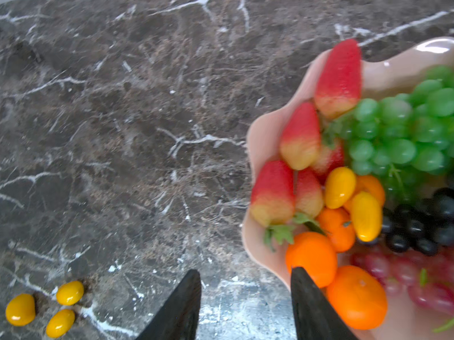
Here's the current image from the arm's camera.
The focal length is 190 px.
Prompt: If the camera faces along -z, as in OpenGL, which would have the larger z coordinate, the small yellow-orange oval plastic fruit seen at column 21, row 307 or the round orange seen at column 312, row 253?
A: the round orange
B: the small yellow-orange oval plastic fruit
Response: A: the round orange

Prompt: To push the round orange seen at column 312, row 253 away from the small yellow-orange oval plastic fruit seen at column 21, row 307, which side of the round orange seen at column 312, row 253 does my hand go on, left or right, from the camera's view?
A: right
B: left
Response: B: left

Prompt: As the camera sees it, on which side, left or right, is the yellow oval fruit seen at column 340, row 181 free to be touched without a sideways swipe also catching the small yellow-orange oval plastic fruit seen at column 21, row 307?
A: right
B: left
Response: A: right

Prompt: If you pan a magnifier downward starting at the photo's top edge, which of the round orange seen at column 312, row 253 or the small yellow-orange oval plastic fruit seen at column 21, row 307 does it pass over first?
A: the small yellow-orange oval plastic fruit
B: the round orange
Response: B: the round orange

